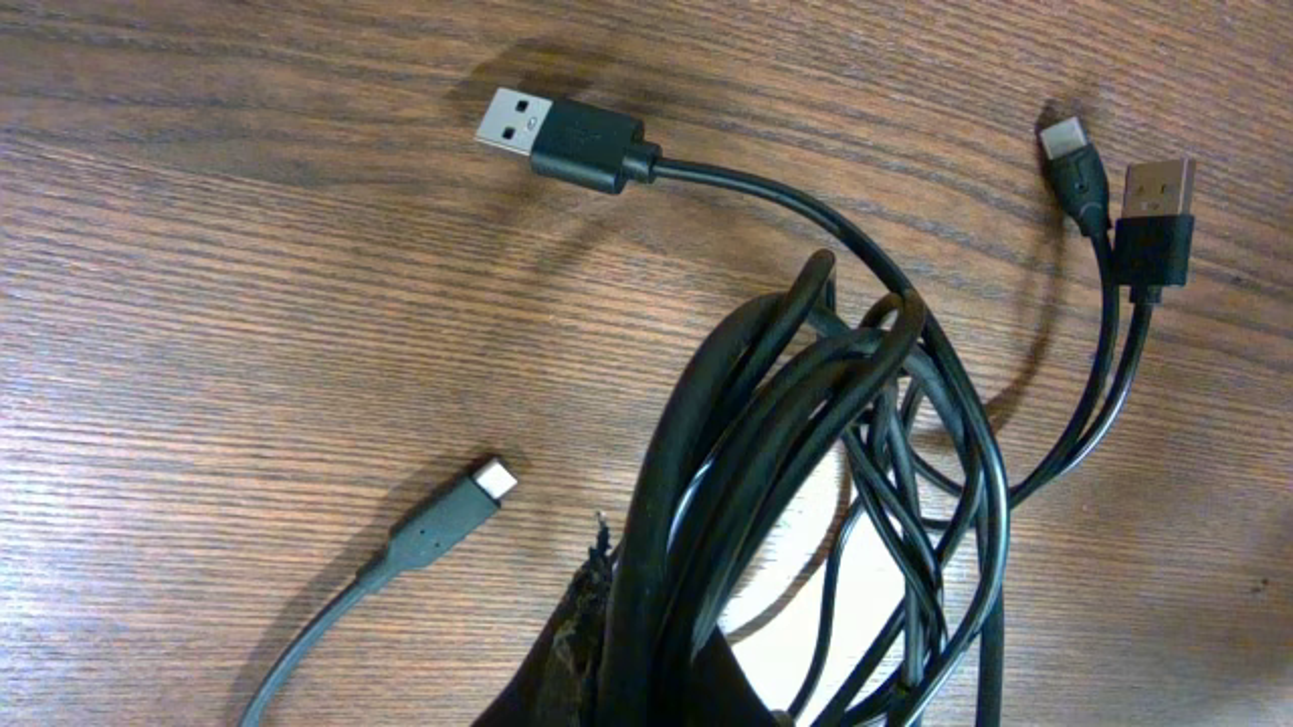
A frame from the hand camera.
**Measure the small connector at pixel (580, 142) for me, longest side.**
roughly 1.3 inches

